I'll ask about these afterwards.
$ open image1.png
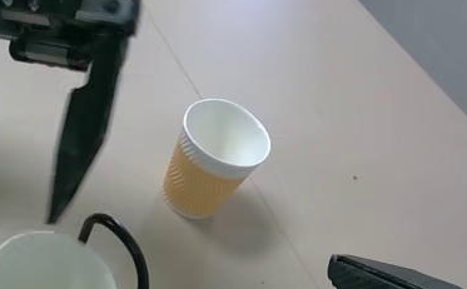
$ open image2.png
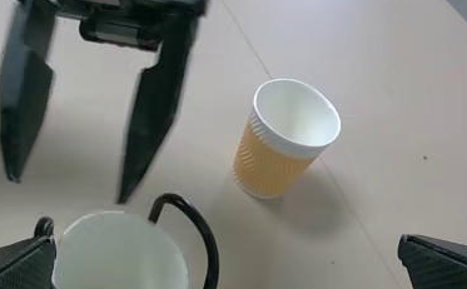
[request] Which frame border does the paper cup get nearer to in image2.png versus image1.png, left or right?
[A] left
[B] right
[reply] B
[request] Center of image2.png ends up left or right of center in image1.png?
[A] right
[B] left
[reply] B
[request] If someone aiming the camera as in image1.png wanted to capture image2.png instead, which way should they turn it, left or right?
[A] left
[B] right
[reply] A
